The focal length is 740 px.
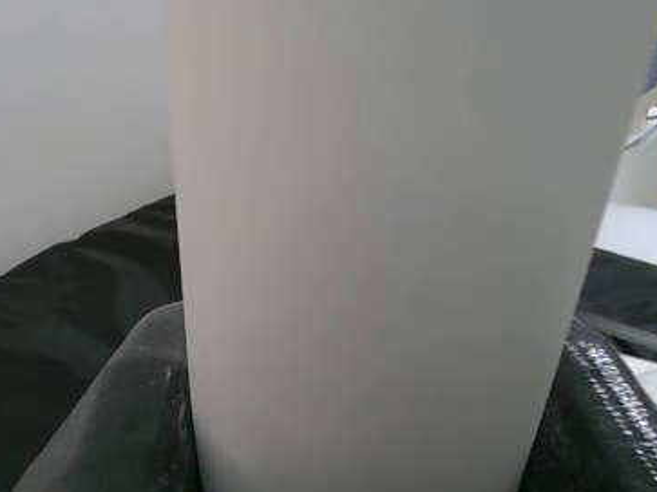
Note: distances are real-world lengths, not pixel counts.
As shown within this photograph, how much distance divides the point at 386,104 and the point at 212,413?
0.030m

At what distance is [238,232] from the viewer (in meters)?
0.056

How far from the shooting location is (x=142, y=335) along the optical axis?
0.075 m

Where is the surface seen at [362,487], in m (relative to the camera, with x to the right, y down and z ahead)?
(0.003, 0.020, 0.060)

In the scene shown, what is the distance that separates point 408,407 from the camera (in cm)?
5.8

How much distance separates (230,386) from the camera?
6.0 centimetres

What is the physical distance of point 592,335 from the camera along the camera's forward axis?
0.243 ft

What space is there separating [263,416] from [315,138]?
23mm

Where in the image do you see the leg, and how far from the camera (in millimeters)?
(399, 254), 54 millimeters

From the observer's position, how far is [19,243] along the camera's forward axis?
1.945ft

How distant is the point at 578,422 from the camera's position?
2.51 inches

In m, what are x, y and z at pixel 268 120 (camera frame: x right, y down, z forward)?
(-0.004, -0.009, 0.054)

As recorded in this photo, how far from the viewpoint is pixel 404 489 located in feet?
0.199

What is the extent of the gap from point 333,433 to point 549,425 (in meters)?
0.020

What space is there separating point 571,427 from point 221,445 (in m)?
0.030
